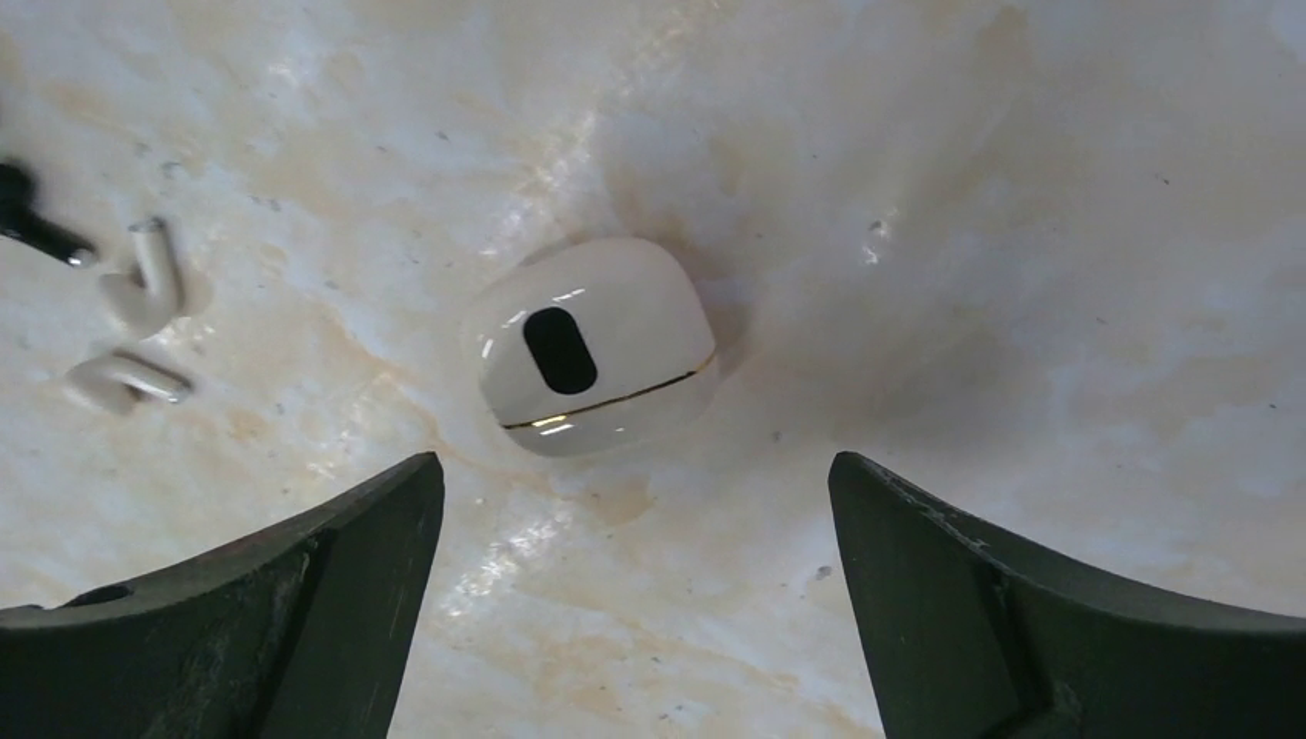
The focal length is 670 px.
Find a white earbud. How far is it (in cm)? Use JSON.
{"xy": [142, 307], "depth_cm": 17.0}
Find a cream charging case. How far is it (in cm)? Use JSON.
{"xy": [587, 331], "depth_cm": 13.5}
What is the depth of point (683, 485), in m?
0.173
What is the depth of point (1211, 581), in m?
0.156
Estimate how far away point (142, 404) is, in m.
0.198
